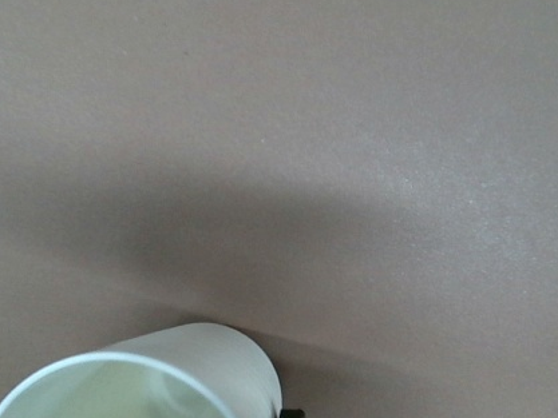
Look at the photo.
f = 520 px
Q: If I'm looking through this camera, how far away is the surface at (307, 293)?
A: Maybe 18.8 cm.
Q: So how far away from us is the surface at (465, 51) in this picture?
A: Roughly 18.5 cm.
Q: From the camera, how far is the surface at (521, 156)?
A: Approximately 18.3 cm.
Q: Quick check: how far is the surface at (521, 156) from the surface at (307, 293)?
A: Approximately 9.1 cm.
